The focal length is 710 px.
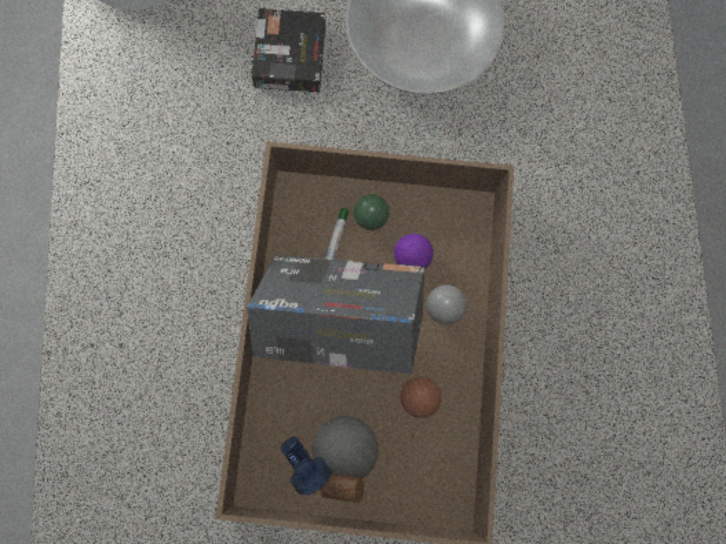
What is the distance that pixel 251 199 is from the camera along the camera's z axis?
806 millimetres

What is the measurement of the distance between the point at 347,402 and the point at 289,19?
1.451 feet

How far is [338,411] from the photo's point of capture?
75.4 cm

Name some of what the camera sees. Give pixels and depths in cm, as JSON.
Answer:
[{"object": "box", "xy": [338, 313], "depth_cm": 65.4}, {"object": "ball", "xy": [447, 305], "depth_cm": 74.0}]

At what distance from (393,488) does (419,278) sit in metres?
0.224

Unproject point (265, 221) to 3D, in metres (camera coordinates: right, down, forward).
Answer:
(-0.104, -0.054, 0.755)

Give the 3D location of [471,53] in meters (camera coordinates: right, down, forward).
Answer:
(0.128, -0.257, 0.839)

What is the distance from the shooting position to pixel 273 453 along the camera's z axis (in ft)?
2.437

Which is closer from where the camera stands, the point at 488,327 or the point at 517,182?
the point at 488,327

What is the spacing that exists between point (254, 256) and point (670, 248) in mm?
465

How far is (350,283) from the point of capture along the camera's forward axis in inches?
27.41

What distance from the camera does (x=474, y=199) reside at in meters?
0.810

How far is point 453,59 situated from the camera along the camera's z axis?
845mm

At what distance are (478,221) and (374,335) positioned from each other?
22.4cm

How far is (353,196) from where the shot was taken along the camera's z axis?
807mm

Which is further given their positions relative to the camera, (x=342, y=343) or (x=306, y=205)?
(x=306, y=205)

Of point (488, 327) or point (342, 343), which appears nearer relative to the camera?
point (342, 343)

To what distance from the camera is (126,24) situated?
0.849m
